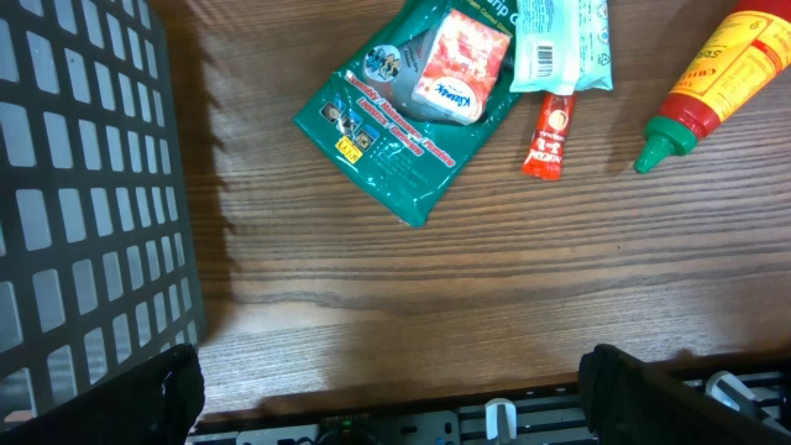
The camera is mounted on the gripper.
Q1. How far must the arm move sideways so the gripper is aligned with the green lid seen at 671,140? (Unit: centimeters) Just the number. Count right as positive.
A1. +22.2

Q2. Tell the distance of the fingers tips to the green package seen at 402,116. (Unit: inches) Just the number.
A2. 10.3

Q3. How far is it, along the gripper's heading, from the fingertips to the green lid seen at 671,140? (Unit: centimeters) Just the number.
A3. 24.7

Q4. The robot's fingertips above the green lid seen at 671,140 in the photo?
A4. no

